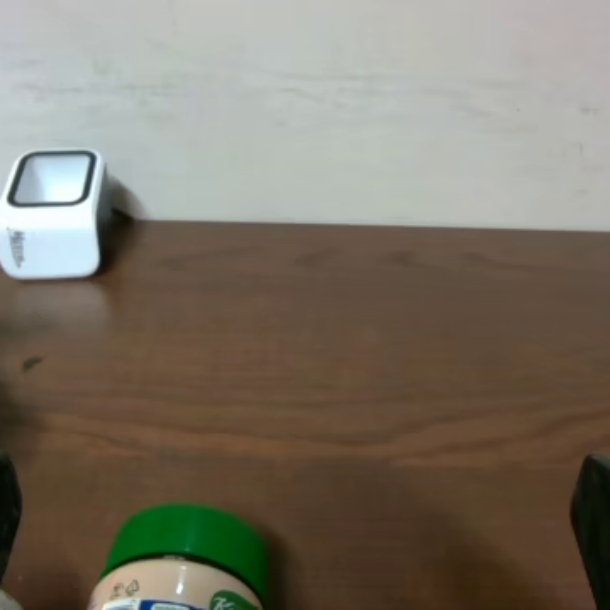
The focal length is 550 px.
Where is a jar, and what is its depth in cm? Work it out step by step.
Location: (187, 565)
Edges: (109, 557), (265, 557)
Size in the image = 265 - 109 = 156 px
Actual size: about 5.9 cm
Depth = focal length * actual size / size in the image = 550 * 5.9 / 156 = 20.8 cm
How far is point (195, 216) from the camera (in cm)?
62.0
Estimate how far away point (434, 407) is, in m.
0.361
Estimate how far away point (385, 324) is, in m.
0.445
